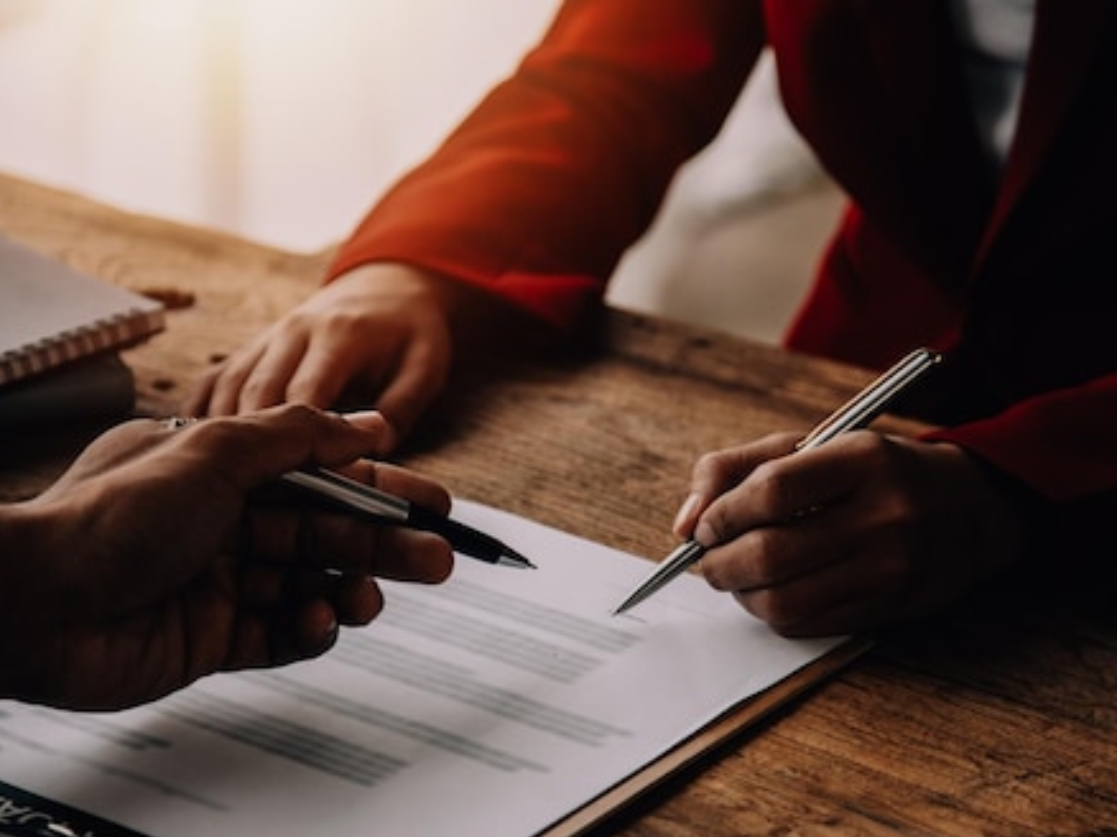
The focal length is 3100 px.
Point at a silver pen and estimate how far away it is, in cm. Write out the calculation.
Pixel: (812, 440)
Opposite edges: (615, 613), (934, 350)
Span in the image = √((934 - 615)² + (613 - 350)²) = 413 px
Physical span ≈ 14.6 cm
Depth = focal length × physical span / span in the image = 3100 × 14.6 / 413 = 109.6 cm
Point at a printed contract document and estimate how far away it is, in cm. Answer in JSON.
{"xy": [371, 741], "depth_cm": 97.1}
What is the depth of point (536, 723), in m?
0.99
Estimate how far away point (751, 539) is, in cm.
105.5
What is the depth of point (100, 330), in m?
1.18
